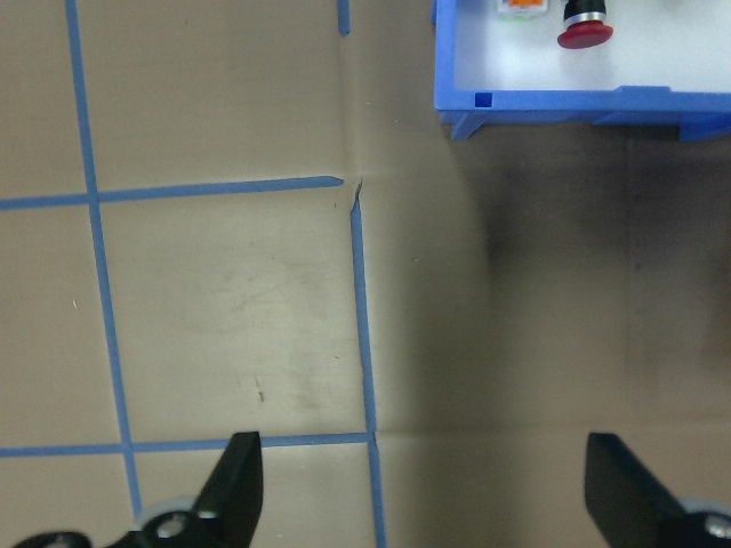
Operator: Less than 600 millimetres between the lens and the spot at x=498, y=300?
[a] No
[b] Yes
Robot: [b]
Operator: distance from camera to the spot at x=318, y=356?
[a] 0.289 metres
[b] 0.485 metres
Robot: [b]
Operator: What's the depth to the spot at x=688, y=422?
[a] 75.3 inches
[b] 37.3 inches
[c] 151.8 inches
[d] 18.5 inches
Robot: [d]
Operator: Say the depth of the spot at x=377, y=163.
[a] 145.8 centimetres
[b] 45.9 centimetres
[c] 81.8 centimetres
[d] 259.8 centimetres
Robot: [b]
